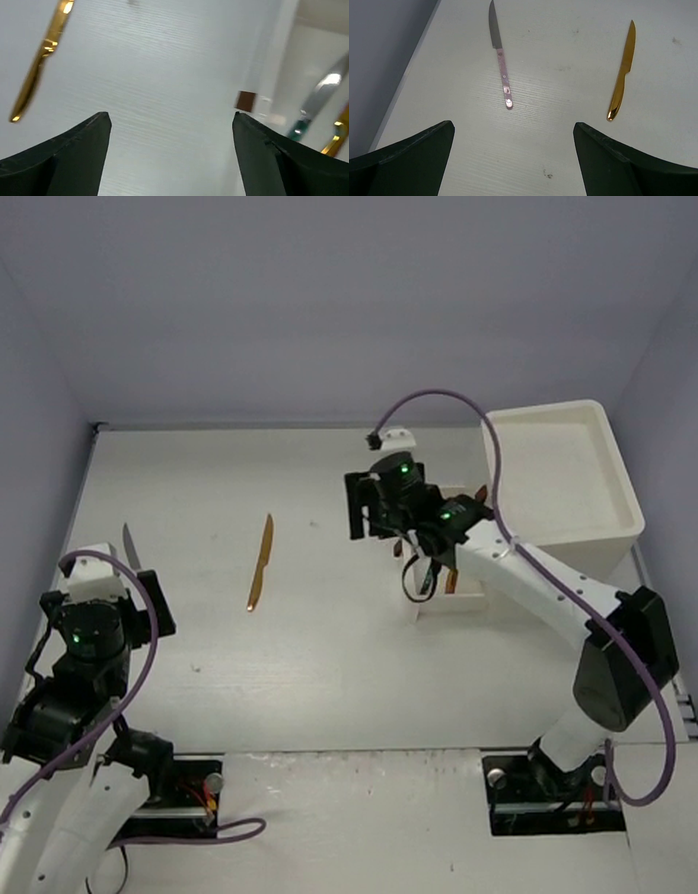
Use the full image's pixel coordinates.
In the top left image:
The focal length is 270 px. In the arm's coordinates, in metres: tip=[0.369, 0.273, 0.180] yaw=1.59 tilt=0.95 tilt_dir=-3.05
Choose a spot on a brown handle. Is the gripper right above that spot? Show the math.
Brown handle: pixel (247, 101)
Where the gripper would land: (187, 110)
Offset right in the image ≈ 0.063 m
Offset up in the image ≈ 0.011 m
Image right, in the arm's axes = (cos(yaw), sin(yaw)) = (cos(1.59), sin(1.59)) = (-0.019, 1.000)
Image up, in the arm's axes = (-sin(yaw), cos(yaw)) = (-1.000, -0.019)
Move = offset right × image right + offset up × image up = 0.063 × (-0.019, 1.000) + 0.011 × (-1.000, -0.019) = (-0.012, 0.063) m
New position = tip + move = (0.369, 0.273) + (-0.012, 0.063) = (0.357, 0.336) m
Distance to move = √((-0.012)² + 0.063²) = 0.064 m
Lined up (within 0.02 m)? 0.064 ≥ 0.02, so no
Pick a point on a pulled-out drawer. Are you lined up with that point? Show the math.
Pulled-out drawer: pixel (281, 48)
Where the gripper would land: (187, 110)
Offset right in the image ≈ 0.090 m
Offset up in the image ≈ 0.059 m
Image right, in the arm's axes = (cos(yaw), sin(yaw)) = (cos(1.59), sin(1.59)) = (-0.019, 1.000)
Image up, in the arm's axes = (-sin(yaw), cos(yaw)) = (-1.000, -0.019)
Move = offset right × image right + offset up × image up = 0.090 × (-0.019, 1.000) + 0.059 × (-1.000, -0.019) = (-0.061, 0.089) m
New position = tip + move = (0.369, 0.273) + (-0.061, 0.089) = (0.308, 0.362) m
Distance to move = √((-0.061)² + 0.089²) = 0.108 m
Lined up (within 0.02 m)? 0.108 ≥ 0.02, so no
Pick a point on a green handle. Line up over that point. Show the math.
Green handle: pixel (323, 92)
Where the gripper would land: (187, 110)
Offset right in the image ≈ 0.155 m
Offset up in the image ≈ 0.021 m
Image right, in the arm's axes = (cos(yaw), sin(yaw)) = (cos(1.59), sin(1.59)) = (-0.019, 1.000)
Image up, in the arm's axes = (-sin(yaw), cos(yaw)) = (-1.000, -0.019)
Move = offset right × image right + offset up × image up = 0.155 × (-0.019, 1.000) + 0.021 × (-1.000, -0.019) = (-0.024, 0.155) m
New position = tip + move = (0.369, 0.273) + (-0.024, 0.155) = (0.345, 0.428) m
Distance to move = √((-0.024)² + 0.155²) = 0.157 m
Already lined up (within 0.02 m)? 0.157 ≥ 0.02, so no
